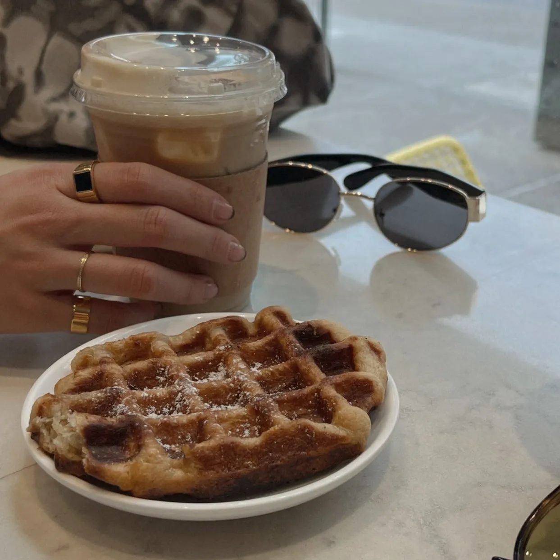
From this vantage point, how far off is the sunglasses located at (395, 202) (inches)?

I'd say 26.1in.

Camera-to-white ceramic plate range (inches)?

The white ceramic plate sits about 15.4in away.

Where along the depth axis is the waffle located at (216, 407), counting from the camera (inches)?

Somewhere near 17.6in.

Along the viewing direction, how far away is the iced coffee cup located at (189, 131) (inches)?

The camera is 19.3in from the iced coffee cup located at (189, 131).

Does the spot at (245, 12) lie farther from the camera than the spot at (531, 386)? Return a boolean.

true

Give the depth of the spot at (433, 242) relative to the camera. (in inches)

It's 25.3in away.

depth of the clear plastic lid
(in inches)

19.0in, roughly.

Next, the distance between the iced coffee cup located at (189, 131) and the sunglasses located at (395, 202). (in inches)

Somewhere around 8.1in.

